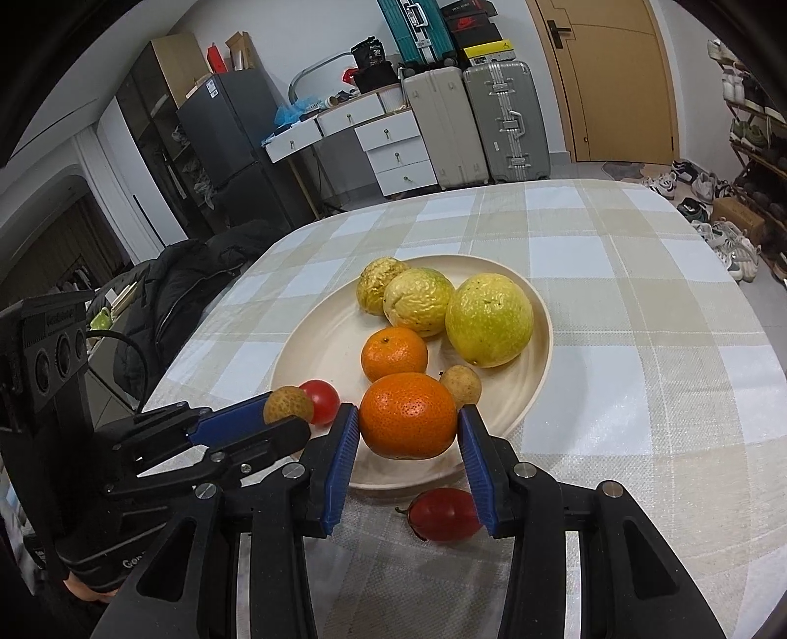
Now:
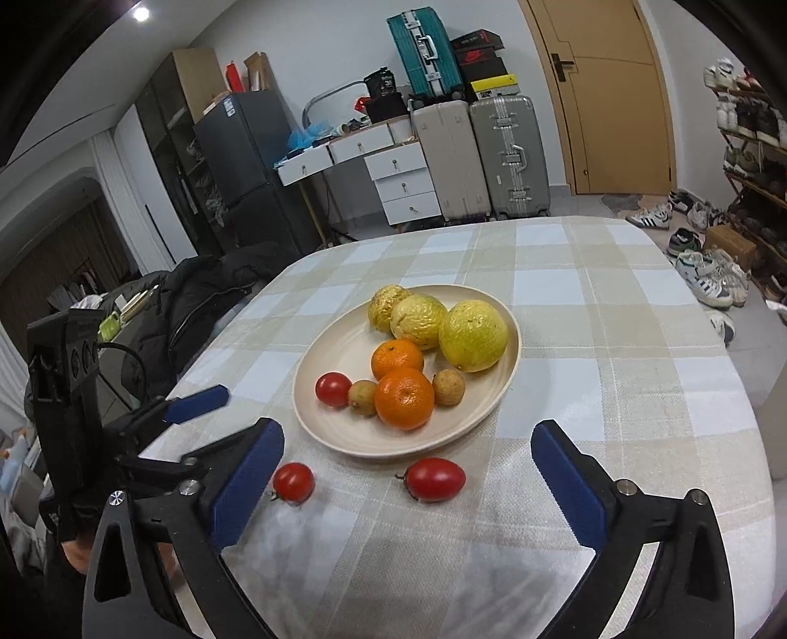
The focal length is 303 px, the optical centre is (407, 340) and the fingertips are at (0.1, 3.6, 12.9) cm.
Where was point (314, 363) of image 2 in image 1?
[296, 356]
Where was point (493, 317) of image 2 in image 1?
[517, 296]
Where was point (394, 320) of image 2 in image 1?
[388, 301]
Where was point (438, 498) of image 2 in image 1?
[451, 539]
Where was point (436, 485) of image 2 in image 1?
[447, 524]
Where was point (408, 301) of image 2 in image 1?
[405, 276]
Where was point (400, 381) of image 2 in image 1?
[400, 386]
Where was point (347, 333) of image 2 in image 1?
[334, 317]
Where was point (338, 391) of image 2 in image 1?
[321, 406]
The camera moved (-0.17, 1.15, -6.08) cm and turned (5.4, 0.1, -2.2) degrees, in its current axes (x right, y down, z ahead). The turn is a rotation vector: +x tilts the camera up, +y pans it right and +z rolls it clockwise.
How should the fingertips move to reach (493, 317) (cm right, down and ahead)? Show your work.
In image 1: (517, 296)
Lens distortion: too large to triangulate
Estimated depth ~ 24.5 cm
Right of the camera ~ 7.2 cm
Down from the camera ~ -2.0 cm
From the fingertips = (right, down, depth) - fingertips = (7.2, -2.0, 24.5) - (0.1, 3.6, 12.9) = (7.1, -5.6, 11.6) cm
Between the fingers? no
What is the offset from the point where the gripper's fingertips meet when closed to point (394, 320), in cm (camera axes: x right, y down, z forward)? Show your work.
In image 1: (388, 301)
Lens distortion: small
With the camera's turn undone = (388, 301) rotated by (-5.4, -0.1, 2.2) degrees = (389, 329)
Shift in y = 329 - 320 = 9 px, too small to triangulate
Estimated depth ~ 29.6 cm
Right of the camera = (x - centre x) * depth / focal length = (394 - 407) * 29.6 / 303 = -1.3 cm
Down from the camera = (y - centre y) * depth / focal length = (320 - 340) * 29.6 / 303 = -2.0 cm
From the fingertips = (right, down, depth) - fingertips = (-1.3, -2.0, 29.6) - (0.1, 3.6, 12.9) = (-1.4, -5.6, 16.7) cm
Between the fingers? no
